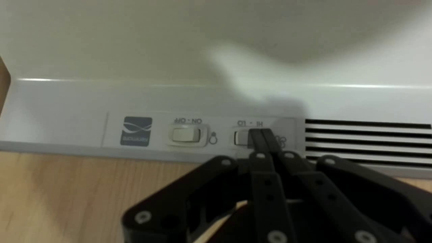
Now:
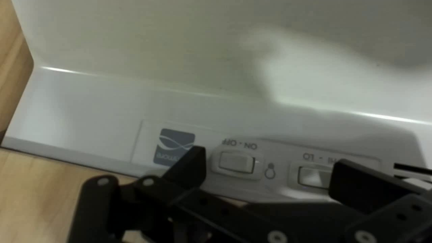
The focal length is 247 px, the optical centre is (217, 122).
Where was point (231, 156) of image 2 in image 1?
[182, 130]
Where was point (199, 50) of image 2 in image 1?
[144, 49]
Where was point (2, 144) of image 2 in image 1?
out of view
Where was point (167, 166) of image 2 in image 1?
[132, 146]
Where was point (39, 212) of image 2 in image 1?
[29, 194]
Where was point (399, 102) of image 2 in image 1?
[301, 72]
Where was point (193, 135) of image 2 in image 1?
[150, 118]
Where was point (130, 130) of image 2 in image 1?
[98, 121]
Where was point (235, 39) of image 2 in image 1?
[168, 37]
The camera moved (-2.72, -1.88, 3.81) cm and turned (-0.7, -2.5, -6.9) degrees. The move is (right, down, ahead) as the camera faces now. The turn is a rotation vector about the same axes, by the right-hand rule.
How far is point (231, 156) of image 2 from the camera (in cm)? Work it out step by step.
Same point in image 1: (182, 130)
Lens distortion: small
Corrected for the turn = (182, 130) rotated by (0.7, 2.5, 6.9) degrees = (192, 123)
Parallax in x = 192 - 231 = -39 px
Pixels from centre = 192 - 217 = -25 px
Depth = (focal length × move right - pixels from centre × move ahead) / parallax = (247 × (-2.72) - (-25) × 3.81) / (-39) = (-671.84 - (-95.25)) / (-39) = -576.59 / (-39) = 14.8 cm
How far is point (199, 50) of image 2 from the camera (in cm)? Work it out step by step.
Same point in image 1: (144, 49)
Lens distortion: small
Corrected for the turn = (144, 49) rotated by (0.7, 2.5, 6.9) degrees = (165, 39)
Parallax in x = 165 - 199 = -34 px
Pixels from centre = 165 - 217 = -52 px
Depth = (focal length × move right - pixels from centre × move ahead) / parallax = (247 × (-2.72) - (-52) × 3.81) / (-34) = (-671.84 - (-198.12)) / (-34) = -473.72 / (-34) = 13.9 cm
